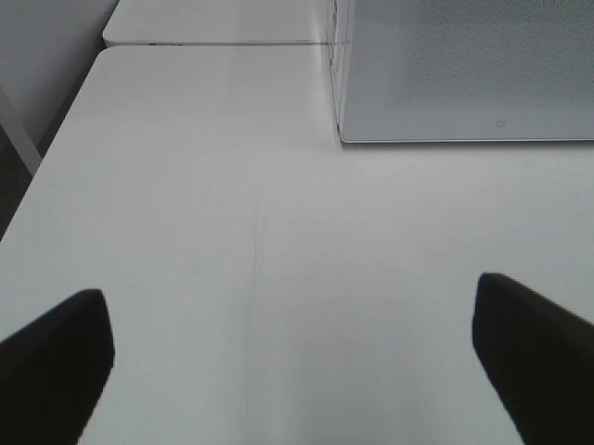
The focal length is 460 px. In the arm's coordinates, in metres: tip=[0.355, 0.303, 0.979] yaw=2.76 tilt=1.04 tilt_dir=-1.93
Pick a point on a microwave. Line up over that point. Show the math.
Microwave: pixel (425, 69)
Going straight down, the gripper lands: below the picture
Offset right in the picture: about 0.127 m
Offset up in the picture: about 0.336 m
Picture right, in the arm's axes = (cos(yaw), sin(yaw)) = (cos(2.76), sin(2.76)) = (-0.928, 0.372)
Picture up, in the arm's axes = (-sin(yaw), cos(yaw)) = (-0.372, -0.928)
Move = offset right * picture right + offset up * picture up = 0.127 * (-0.928, 0.372) + 0.336 * (-0.372, -0.928) = (-0.243, -0.265) m
New position = tip + move = (0.355, 0.303) + (-0.243, -0.265) = (0.112, 0.038) m
Length of the move = sqrt((-0.243)^2 + (-0.265)^2) = 0.360 m
Lined up before the move (within 0.02 m)? 0.360 >= 0.02, so no
